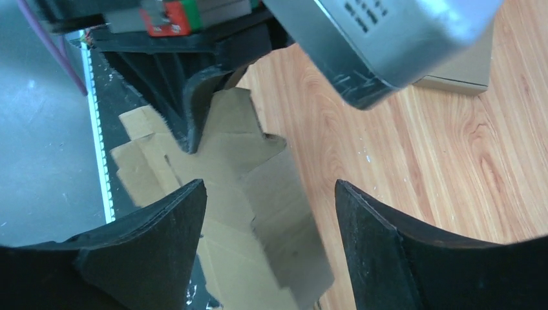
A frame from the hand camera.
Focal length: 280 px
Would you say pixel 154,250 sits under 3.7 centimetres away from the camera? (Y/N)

N

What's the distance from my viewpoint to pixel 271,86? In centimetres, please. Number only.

37.1

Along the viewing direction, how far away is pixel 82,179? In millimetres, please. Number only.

353

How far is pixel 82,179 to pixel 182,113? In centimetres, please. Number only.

28.6

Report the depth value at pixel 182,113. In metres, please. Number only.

0.150

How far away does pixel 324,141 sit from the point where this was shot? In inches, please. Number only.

14.2

